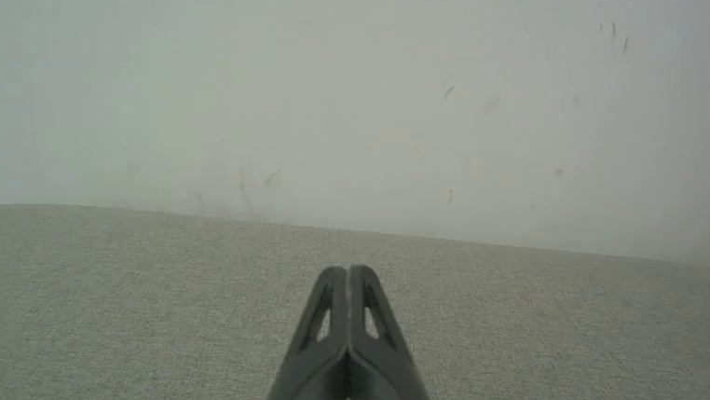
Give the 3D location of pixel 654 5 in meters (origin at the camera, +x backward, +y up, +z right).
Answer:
(-0.448, 0.195, 0.299)

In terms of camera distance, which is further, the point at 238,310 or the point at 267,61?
the point at 267,61

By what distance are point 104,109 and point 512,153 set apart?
1.560 feet

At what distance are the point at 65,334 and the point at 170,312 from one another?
6.3 centimetres

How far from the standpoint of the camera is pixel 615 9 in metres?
0.453

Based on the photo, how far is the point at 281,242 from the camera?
1.242 ft

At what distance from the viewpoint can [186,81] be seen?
1.680 ft

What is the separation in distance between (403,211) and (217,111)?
0.823 feet

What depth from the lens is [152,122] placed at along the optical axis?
53.8 cm

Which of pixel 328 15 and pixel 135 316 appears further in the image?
pixel 328 15

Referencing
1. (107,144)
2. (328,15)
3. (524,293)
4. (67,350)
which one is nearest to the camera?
(67,350)

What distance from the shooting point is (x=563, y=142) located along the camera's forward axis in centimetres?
52.1

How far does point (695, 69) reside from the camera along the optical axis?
0.475 m

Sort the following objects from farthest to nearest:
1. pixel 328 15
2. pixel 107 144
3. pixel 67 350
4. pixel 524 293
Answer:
1. pixel 107 144
2. pixel 328 15
3. pixel 524 293
4. pixel 67 350

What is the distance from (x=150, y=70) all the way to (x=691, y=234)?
683mm

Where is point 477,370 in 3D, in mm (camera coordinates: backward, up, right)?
(-257, -97, 70)

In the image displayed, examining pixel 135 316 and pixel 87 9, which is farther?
pixel 87 9

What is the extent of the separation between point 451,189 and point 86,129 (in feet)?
1.451

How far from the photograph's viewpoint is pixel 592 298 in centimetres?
31.7

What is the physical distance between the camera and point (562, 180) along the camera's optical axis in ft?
1.777

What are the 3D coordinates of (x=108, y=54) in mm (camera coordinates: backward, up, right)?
(-499, 158, -267)

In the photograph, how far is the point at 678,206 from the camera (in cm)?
54.9

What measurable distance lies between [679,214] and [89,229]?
654mm
